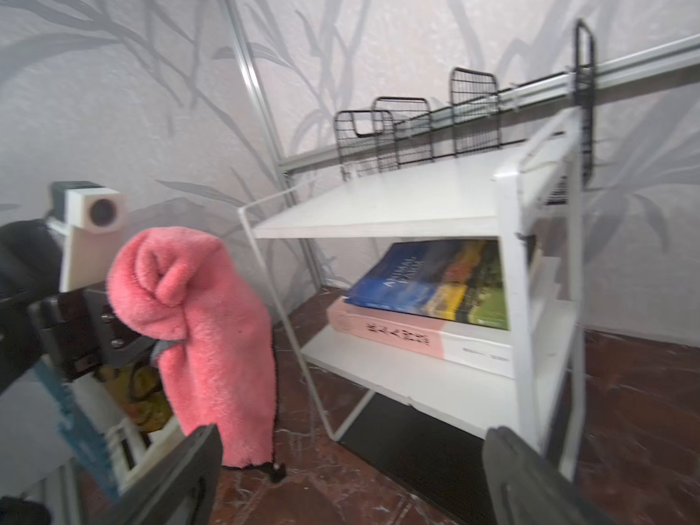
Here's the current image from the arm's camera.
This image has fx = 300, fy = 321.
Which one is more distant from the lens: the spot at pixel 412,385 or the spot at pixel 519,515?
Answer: spot at pixel 412,385
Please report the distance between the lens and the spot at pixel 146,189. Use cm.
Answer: 71.7
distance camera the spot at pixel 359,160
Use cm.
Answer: 75.8
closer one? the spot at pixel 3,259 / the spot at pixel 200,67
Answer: spot at pixel 3,259
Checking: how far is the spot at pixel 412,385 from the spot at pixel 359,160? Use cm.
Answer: 57.2
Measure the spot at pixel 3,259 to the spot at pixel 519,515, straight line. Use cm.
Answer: 39.6
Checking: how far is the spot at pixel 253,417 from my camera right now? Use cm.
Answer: 25.9
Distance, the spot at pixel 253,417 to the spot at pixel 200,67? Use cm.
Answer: 84.8
